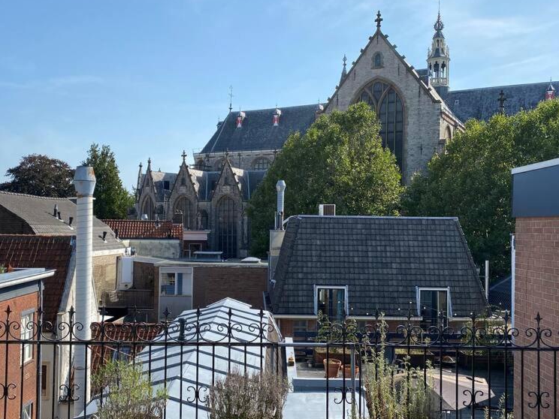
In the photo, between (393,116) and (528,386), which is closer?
(528,386)

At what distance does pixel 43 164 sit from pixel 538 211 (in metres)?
54.2

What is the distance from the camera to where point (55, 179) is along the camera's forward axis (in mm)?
54705

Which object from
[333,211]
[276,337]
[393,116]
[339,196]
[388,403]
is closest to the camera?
[388,403]

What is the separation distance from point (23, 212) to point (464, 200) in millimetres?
23689

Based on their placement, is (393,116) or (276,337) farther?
(393,116)

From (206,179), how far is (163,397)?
179 ft

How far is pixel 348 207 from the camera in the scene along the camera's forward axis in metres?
34.5

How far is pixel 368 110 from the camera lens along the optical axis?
3719cm

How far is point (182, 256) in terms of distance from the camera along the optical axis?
129ft

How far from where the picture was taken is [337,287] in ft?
59.8

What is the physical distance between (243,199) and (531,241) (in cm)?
4708

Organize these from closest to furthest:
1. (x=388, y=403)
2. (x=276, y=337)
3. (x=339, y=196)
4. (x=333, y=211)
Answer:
1. (x=388, y=403)
2. (x=276, y=337)
3. (x=333, y=211)
4. (x=339, y=196)

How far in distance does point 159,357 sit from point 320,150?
29125mm

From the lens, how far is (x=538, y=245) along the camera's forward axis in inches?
291

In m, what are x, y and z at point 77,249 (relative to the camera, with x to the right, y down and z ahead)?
(-3.40, 0.68, 8.98)

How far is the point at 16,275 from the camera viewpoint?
11.3 metres

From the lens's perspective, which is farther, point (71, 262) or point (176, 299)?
point (176, 299)

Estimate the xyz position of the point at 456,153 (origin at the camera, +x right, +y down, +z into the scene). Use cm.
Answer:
(1070, -338, 3343)

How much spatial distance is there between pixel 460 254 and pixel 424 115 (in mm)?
24503

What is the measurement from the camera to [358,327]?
1640 cm

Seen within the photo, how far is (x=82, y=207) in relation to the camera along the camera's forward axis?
28.7 ft

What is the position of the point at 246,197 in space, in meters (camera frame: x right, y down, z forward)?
(-3.41, -1.25, 55.02)
